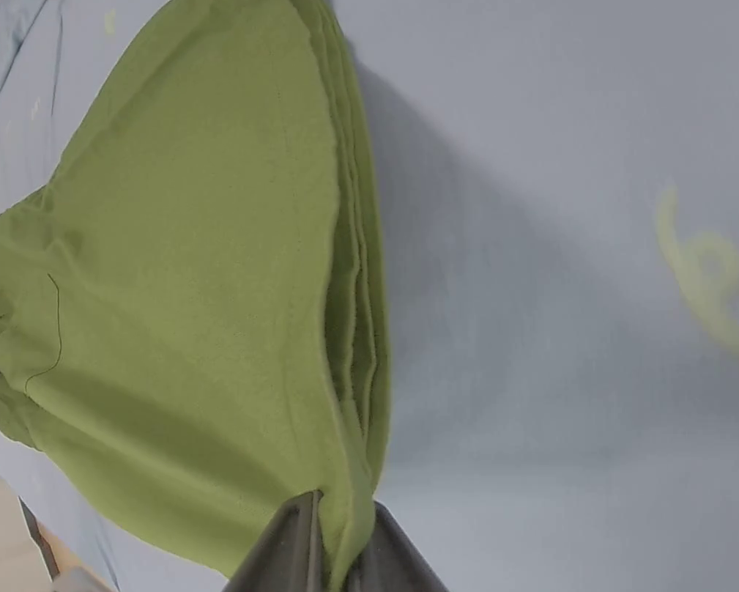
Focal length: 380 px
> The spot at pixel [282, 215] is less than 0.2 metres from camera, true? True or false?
true
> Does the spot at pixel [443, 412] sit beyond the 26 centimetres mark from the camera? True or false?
false
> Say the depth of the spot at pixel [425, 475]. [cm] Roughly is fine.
around 13 centimetres
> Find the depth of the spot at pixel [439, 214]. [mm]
around 129 millimetres
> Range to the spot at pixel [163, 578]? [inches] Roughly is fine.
around 9 inches
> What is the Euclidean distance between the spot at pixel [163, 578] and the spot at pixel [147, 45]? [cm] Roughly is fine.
around 39 centimetres
